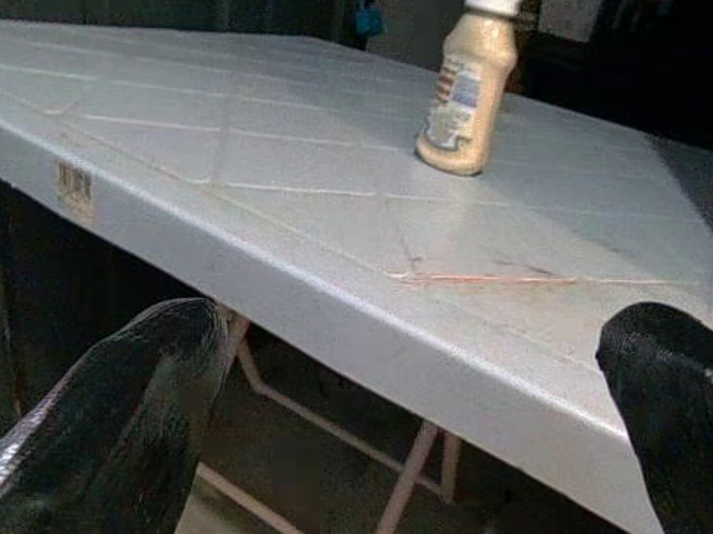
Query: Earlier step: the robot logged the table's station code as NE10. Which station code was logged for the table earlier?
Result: NE10
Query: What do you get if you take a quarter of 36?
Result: Nine
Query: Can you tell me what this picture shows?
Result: A bottle with a pale cream-coloured filling stands on a light-coloured table with metal legs, with two dark gripper fingers in the foreground.
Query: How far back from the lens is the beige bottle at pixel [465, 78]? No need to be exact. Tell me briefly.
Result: Looks like 44 cm.
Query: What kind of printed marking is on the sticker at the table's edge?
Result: Barcode
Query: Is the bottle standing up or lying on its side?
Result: Standing upright
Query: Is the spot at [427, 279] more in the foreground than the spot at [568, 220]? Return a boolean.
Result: True
